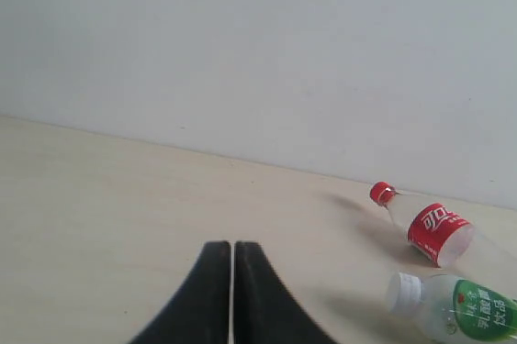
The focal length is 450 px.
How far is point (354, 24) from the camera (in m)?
0.615
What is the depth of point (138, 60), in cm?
63.1
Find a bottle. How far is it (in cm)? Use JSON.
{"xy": [455, 311], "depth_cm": 38.0}
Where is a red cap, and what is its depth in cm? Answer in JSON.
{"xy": [382, 193], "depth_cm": 61.5}
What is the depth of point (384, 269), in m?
0.520
